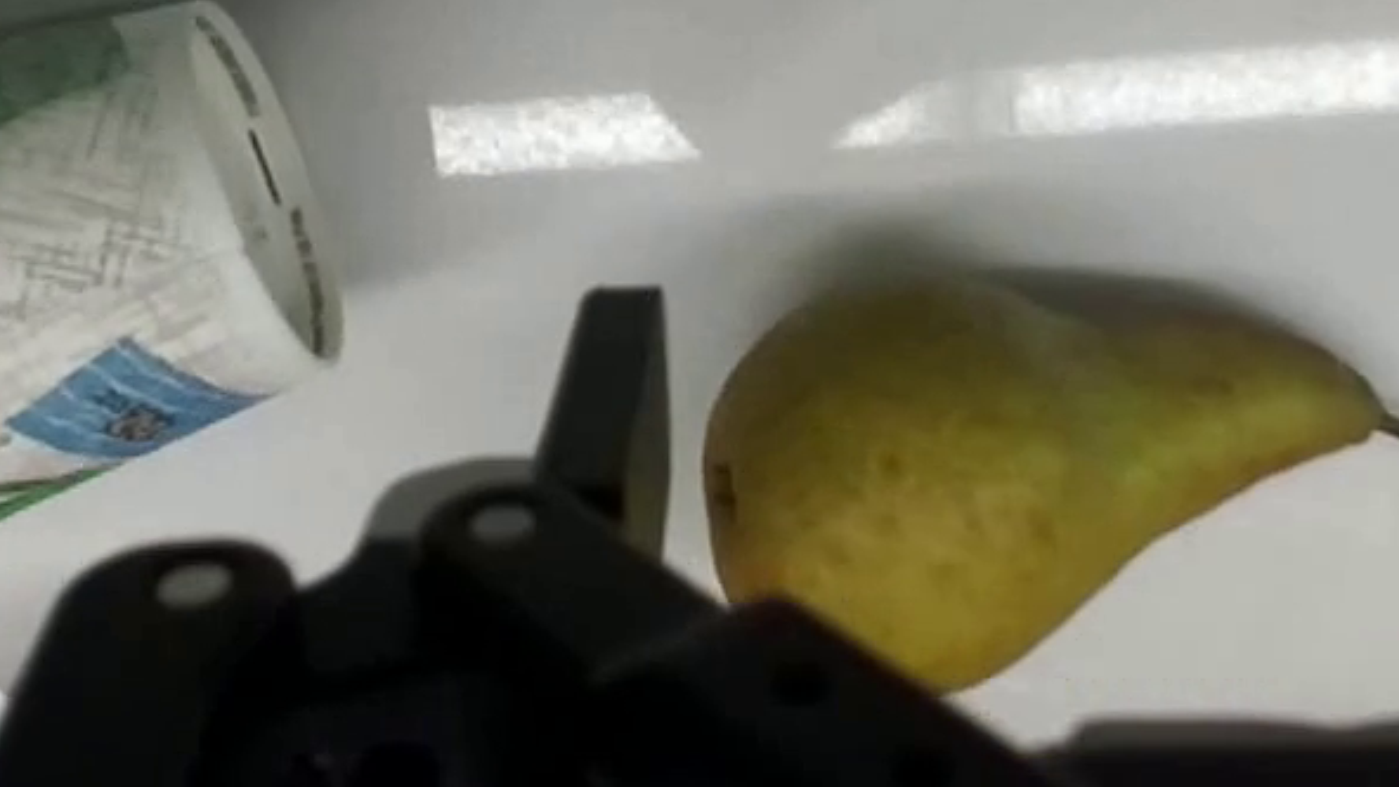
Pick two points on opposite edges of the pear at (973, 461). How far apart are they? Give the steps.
Physical size ≈ 10.9 cm
Edge pixels: (713, 546), (1324, 347)
Size in the image = sqrt((1324 - 713)^2 + (546 - 347)^2) = 643 px
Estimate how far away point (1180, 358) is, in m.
0.280
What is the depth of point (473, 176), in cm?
30.1
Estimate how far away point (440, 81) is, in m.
0.297
